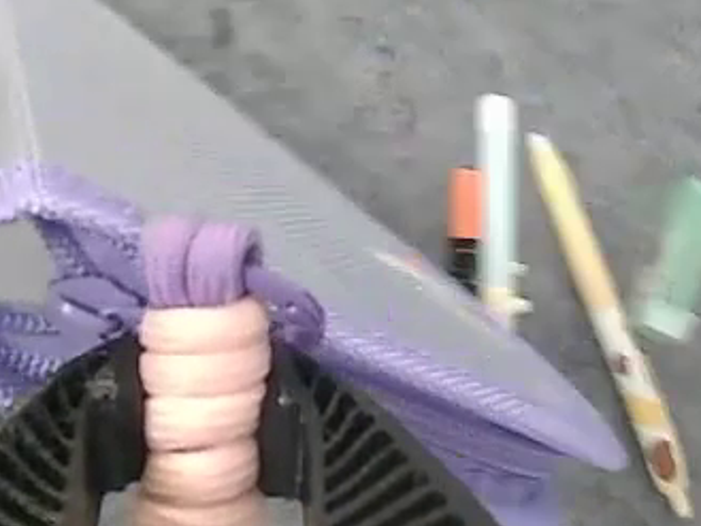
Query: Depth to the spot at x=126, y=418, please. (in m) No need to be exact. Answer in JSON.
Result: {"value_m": 0.13}
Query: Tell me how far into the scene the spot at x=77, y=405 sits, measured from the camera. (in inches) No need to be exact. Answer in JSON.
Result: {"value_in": 5}
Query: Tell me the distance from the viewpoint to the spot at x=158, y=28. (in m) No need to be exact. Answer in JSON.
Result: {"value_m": 0.33}
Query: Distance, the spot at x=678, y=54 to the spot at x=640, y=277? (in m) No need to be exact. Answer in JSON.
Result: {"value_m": 0.09}
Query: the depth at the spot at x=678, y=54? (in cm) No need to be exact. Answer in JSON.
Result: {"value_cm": 38}
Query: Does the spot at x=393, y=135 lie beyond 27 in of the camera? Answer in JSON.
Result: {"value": false}
